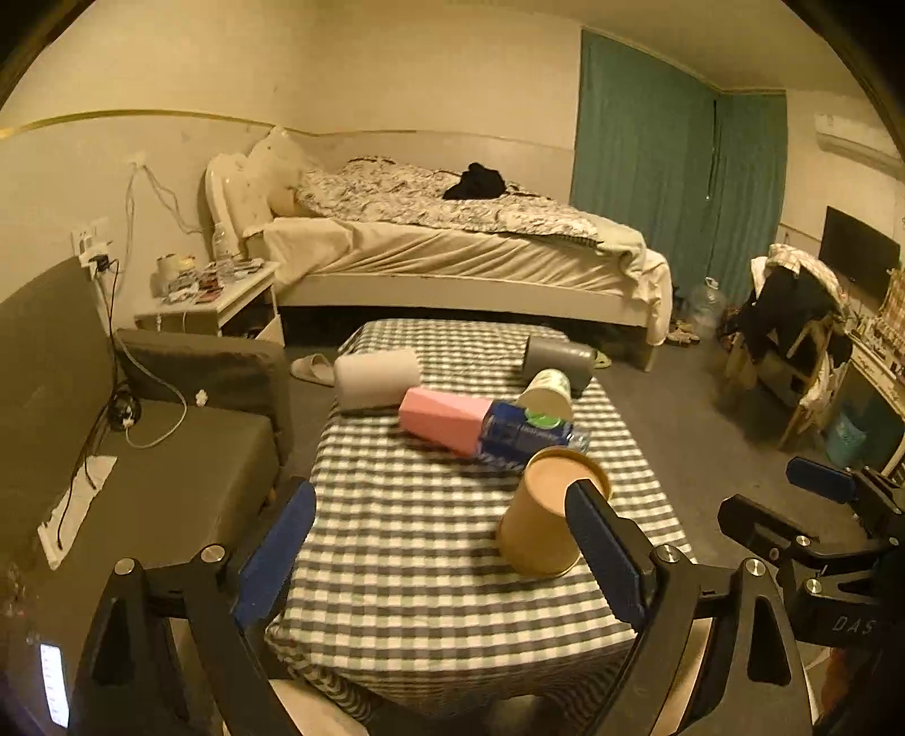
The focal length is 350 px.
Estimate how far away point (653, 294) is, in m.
1.336
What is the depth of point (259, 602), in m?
0.064
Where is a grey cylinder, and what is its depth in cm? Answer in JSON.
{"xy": [573, 359], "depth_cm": 46.5}
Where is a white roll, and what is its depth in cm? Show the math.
Location: (369, 379)
Edges: (335, 383), (420, 375)
Size in pixels = sqrt((420 - 335)^2 + (383 - 375)^2) = 85 px
True size: about 10.0 cm
Distance = focal length * true size / size in pixels = 350 * 10.0 / 85 = 41.2 cm
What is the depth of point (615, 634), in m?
0.208
